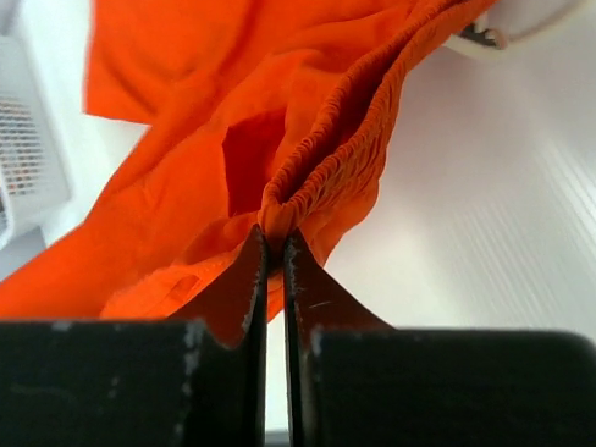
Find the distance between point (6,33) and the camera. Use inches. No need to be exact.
29 inches

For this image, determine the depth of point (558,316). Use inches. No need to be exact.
12 inches

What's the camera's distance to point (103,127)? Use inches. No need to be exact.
24 inches

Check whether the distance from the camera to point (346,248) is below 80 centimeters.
yes

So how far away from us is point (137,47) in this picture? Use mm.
470 millimeters

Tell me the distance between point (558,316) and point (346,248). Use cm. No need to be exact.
16 centimeters

